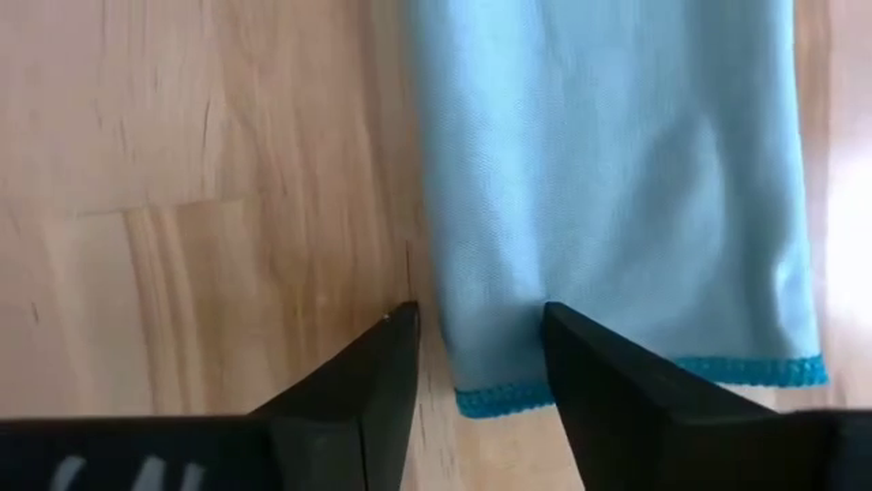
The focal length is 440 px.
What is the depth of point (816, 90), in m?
0.11
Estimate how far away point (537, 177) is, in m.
0.11
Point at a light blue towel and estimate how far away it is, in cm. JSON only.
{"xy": [616, 198], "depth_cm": 11.0}
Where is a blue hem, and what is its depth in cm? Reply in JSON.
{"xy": [507, 400], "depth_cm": 10.9}
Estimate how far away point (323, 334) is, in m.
0.11
